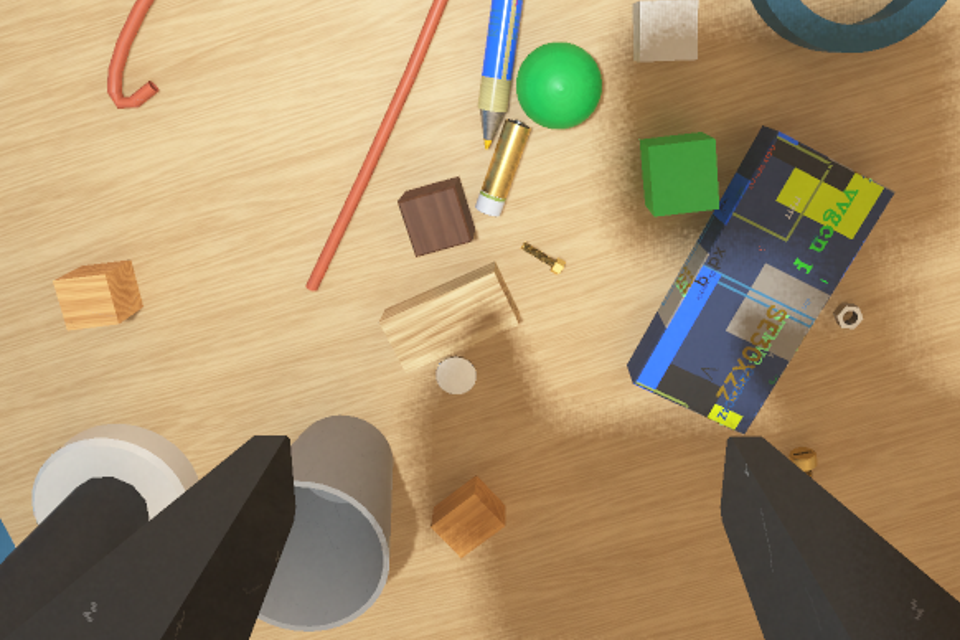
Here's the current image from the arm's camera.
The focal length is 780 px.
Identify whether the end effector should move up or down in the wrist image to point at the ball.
Up.

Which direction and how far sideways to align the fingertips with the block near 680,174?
84 mm right.

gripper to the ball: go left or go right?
Right.

